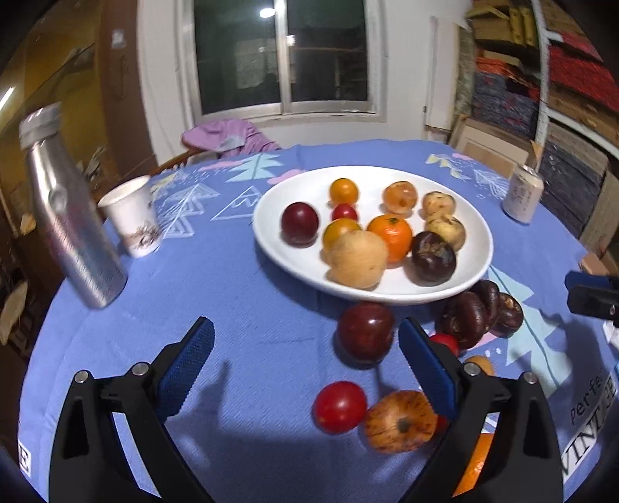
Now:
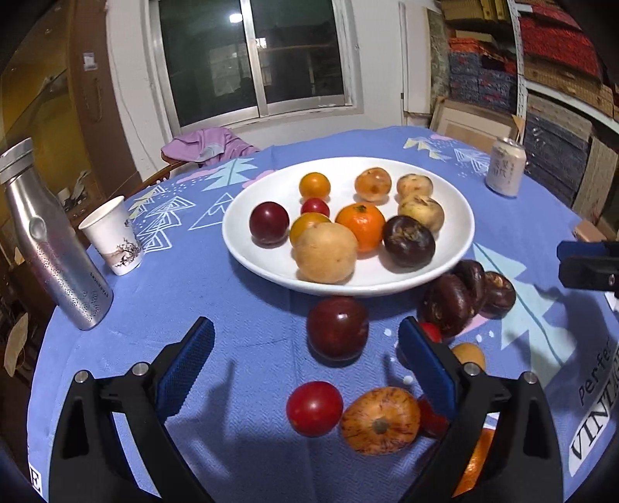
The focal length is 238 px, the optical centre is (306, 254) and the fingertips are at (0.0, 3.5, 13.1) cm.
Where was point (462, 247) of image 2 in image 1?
[481, 267]
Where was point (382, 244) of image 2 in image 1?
[408, 257]
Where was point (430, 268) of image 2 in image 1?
[451, 284]
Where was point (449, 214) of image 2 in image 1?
[469, 234]
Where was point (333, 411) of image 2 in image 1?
[358, 410]
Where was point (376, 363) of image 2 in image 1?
[397, 368]
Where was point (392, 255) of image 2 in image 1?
[418, 269]
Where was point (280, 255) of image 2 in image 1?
[309, 256]
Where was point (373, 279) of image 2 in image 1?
[399, 289]
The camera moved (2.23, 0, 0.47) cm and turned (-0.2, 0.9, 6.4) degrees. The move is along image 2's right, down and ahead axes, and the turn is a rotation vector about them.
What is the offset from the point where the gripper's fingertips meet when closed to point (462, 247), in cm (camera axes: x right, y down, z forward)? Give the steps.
Match in image 1: (481, 267)
Lens distortion: too large to triangulate
Depth by eye ≈ 15.6 cm
Right of the camera ≈ 12.1 cm
Down from the camera ≈ -0.6 cm
From the fingertips = (right, down, depth) - fingertips = (12.1, -0.6, 15.6) - (0.0, 3.5, 13.1) = (12.1, -4.1, 2.5) cm
Between the fingers? no
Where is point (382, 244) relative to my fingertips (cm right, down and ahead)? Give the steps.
Match in image 1: (408, 257)
Lens distortion: too large to triangulate
Depth by eye ≈ 21.1 cm
Right of the camera ≈ 7.0 cm
Down from the camera ≈ -0.9 cm
From the fingertips = (right, down, depth) - fingertips = (7.0, -0.9, 21.1) - (0.0, 3.5, 13.1) = (7.0, -4.4, 8.0) cm
Between the fingers? no
